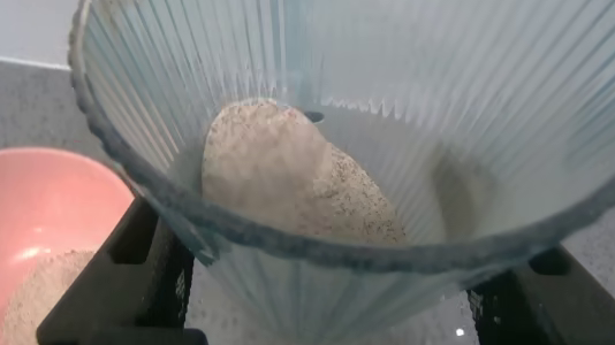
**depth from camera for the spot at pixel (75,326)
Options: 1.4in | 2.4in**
2.4in

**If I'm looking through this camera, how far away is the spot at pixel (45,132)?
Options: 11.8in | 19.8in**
11.8in

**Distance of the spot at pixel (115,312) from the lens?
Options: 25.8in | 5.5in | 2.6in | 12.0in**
2.6in

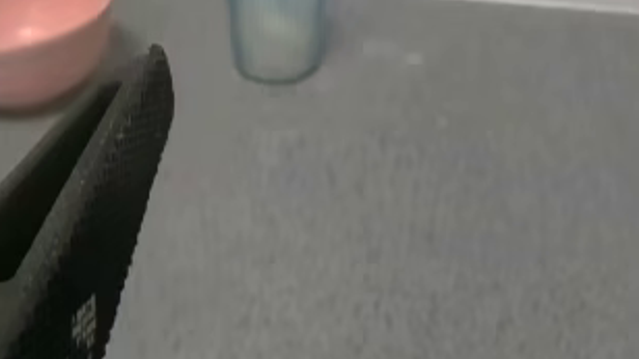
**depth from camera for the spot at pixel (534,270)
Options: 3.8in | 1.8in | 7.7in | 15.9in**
15.9in

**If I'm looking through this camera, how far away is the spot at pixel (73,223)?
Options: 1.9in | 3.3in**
3.3in

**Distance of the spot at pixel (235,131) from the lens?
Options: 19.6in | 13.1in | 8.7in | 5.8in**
19.6in

